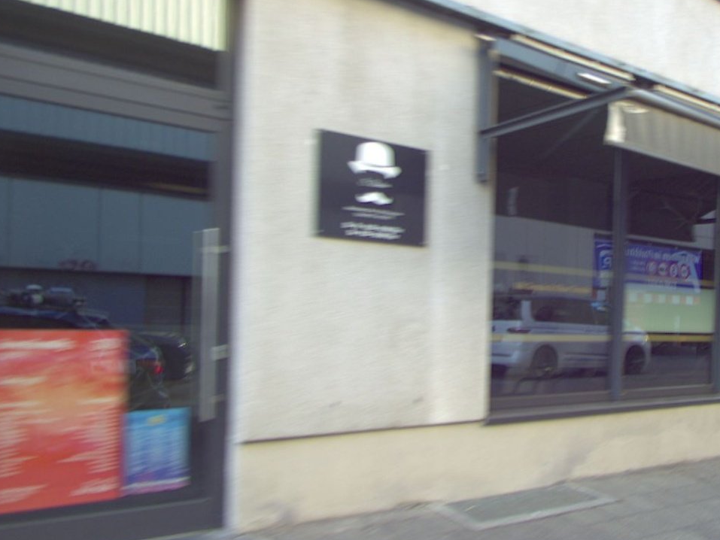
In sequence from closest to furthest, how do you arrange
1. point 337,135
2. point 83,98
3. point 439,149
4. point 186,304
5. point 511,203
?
point 83,98 → point 186,304 → point 337,135 → point 439,149 → point 511,203

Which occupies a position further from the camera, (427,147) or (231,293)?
(427,147)

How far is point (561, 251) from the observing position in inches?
410

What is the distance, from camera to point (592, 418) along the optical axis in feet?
18.5

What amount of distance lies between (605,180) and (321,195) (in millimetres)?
7352

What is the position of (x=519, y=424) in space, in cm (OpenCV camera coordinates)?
(116, 108, 527)

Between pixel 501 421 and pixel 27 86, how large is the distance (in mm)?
3405

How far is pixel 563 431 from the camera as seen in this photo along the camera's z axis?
549 centimetres

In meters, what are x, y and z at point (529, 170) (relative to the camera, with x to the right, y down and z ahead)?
(2.37, -1.35, 10.33)

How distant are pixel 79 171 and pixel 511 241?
5860mm

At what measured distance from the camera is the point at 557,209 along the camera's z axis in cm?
1054

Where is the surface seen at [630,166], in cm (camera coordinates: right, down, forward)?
(231, -86, 620)

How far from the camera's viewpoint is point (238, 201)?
14.2ft

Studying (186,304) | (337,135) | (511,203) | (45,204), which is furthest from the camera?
(45,204)

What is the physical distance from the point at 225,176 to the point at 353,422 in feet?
5.09

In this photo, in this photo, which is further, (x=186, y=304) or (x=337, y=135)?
(x=337, y=135)

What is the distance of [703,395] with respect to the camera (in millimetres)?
6362

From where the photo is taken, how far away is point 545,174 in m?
10.5

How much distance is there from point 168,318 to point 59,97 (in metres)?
1.15

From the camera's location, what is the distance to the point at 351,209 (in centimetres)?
459

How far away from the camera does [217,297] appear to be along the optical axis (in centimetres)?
430

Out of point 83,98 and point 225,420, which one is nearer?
point 83,98

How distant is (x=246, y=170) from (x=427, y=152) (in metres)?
1.19
